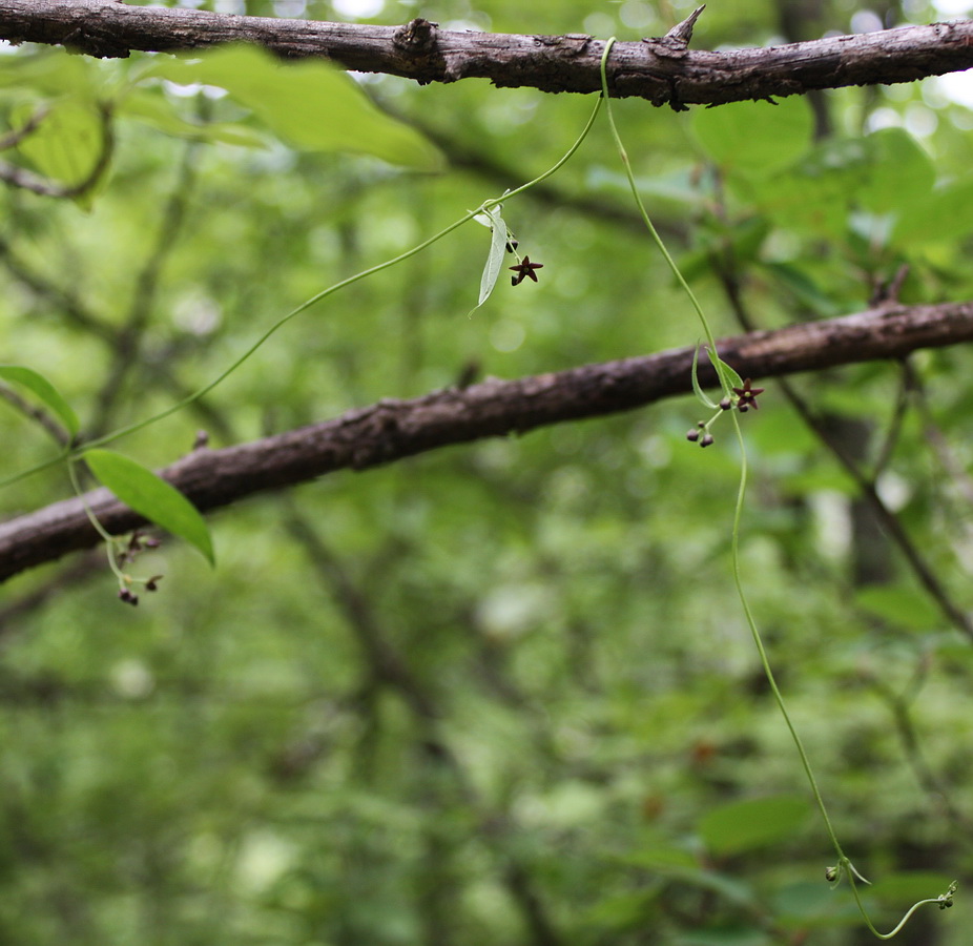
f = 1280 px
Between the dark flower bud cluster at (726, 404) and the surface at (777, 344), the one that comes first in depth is the dark flower bud cluster at (726, 404).
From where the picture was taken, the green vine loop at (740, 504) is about 357 millimeters away.
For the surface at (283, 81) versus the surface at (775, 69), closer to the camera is the surface at (283, 81).
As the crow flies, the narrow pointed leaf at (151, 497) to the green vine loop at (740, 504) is 175 millimeters.
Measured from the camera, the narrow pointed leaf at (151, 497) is 389 millimeters away.
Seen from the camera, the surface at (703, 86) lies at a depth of 346 millimeters.
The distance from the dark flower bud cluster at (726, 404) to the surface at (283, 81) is 155 millimeters.
